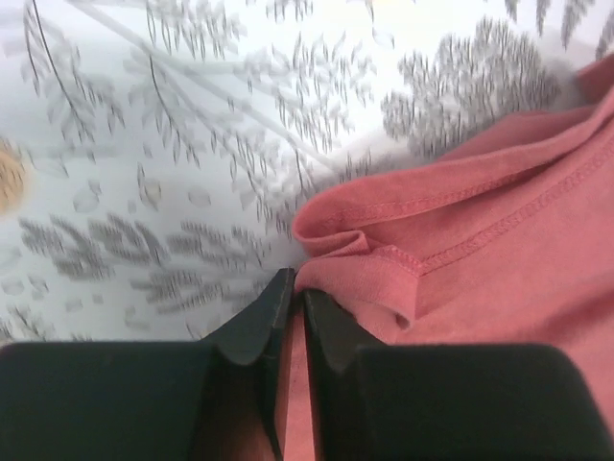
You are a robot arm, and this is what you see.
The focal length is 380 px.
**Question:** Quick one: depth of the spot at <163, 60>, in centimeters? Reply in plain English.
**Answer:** The camera is separated from the spot at <163, 60> by 12.7 centimeters.

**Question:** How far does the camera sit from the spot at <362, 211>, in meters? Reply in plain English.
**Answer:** Measured from the camera, the spot at <362, 211> is 0.140 meters away.

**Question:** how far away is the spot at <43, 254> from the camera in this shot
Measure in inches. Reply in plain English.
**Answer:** The estimated depth of the spot at <43, 254> from the camera is 5.3 inches.

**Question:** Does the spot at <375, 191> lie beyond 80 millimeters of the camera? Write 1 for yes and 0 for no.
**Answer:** 1

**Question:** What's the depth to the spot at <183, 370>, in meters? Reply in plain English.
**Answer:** Looking through the camera, the spot at <183, 370> is about 0.037 meters away.

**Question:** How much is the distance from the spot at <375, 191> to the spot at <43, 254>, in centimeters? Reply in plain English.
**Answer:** The distance of the spot at <375, 191> from the spot at <43, 254> is about 12.3 centimeters.

